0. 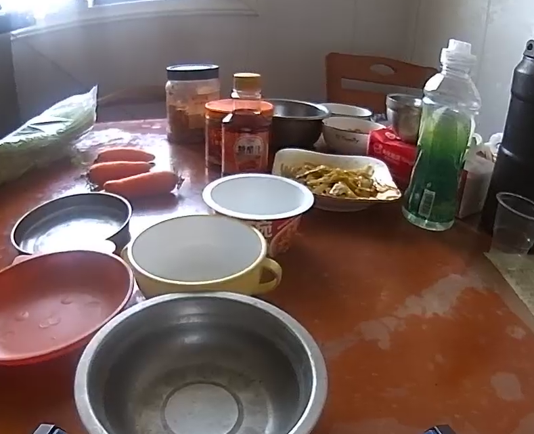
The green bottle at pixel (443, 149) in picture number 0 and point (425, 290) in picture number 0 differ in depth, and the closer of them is point (425, 290) in picture number 0.
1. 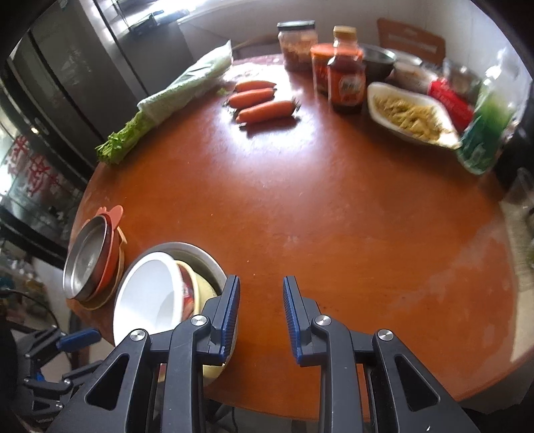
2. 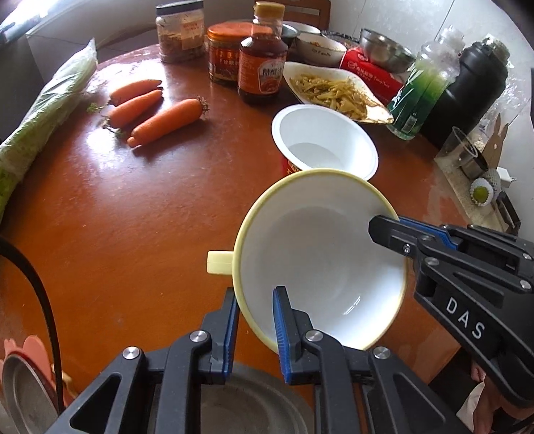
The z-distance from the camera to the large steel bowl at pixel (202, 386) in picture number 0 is 26.2 centimeters.
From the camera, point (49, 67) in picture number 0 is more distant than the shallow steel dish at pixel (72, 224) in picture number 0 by 92.0 centimeters.
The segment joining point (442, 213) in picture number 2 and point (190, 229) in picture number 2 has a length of 34.2 centimeters.
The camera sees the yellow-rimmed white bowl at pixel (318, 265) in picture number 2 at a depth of 15.1 centimeters.
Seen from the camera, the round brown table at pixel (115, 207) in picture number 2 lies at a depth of 19.3 centimeters.
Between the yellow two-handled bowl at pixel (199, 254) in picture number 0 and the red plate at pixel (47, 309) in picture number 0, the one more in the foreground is the red plate.
